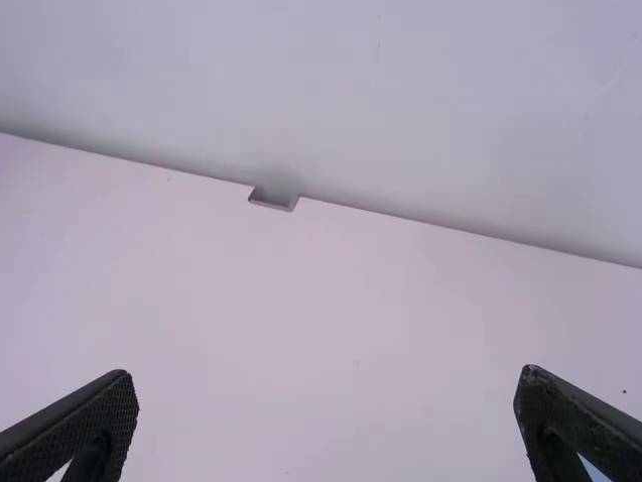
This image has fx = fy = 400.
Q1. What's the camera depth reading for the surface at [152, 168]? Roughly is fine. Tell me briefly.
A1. The camera is 58 centimeters from the surface at [152, 168].

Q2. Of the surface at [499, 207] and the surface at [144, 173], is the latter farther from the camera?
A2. Yes.

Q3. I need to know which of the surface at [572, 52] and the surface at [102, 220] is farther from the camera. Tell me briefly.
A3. The surface at [102, 220].

